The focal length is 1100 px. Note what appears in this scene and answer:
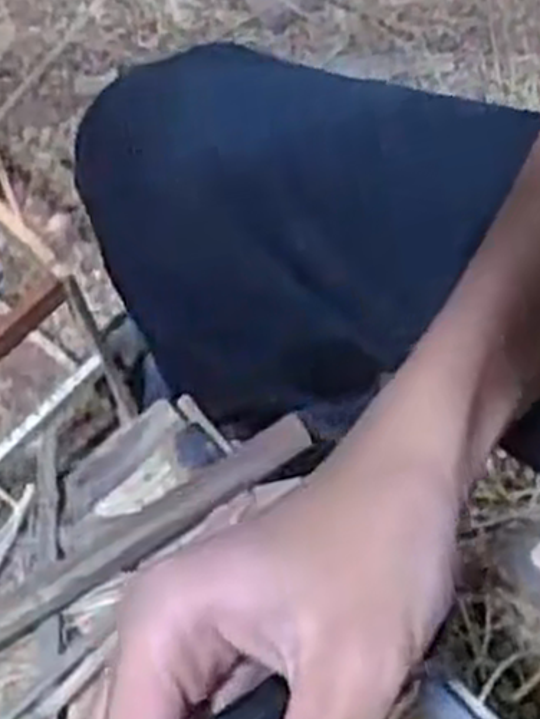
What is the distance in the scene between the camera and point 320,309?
0.57 meters

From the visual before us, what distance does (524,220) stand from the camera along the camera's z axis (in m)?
0.36

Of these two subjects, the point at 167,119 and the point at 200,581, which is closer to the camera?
the point at 200,581

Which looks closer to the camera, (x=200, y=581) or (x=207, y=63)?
(x=200, y=581)

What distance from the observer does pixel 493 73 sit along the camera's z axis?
1018 mm

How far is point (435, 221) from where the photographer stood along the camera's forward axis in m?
0.55

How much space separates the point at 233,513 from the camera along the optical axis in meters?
0.58

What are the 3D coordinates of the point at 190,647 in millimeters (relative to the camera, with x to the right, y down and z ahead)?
(-18, 67, 280)

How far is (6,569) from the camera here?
1.924 ft

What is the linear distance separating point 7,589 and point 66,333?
0.40m

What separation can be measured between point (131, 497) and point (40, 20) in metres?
0.68

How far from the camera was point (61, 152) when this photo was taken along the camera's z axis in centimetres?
105.2

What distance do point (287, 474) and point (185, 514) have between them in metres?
0.05

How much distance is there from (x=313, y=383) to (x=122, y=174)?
14.8cm

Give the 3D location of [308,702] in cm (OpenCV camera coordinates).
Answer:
(1.0, 7.8, 27.2)

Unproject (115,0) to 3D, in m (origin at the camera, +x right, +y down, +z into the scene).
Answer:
(-0.157, -0.361, 1.089)

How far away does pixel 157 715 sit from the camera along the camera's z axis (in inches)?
10.76

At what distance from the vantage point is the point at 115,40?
1.09 metres

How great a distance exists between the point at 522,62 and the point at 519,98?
4.6cm

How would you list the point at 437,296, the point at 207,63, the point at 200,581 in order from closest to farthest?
the point at 200,581, the point at 207,63, the point at 437,296

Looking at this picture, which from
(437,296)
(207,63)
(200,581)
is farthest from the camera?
(437,296)

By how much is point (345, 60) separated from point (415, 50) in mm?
70
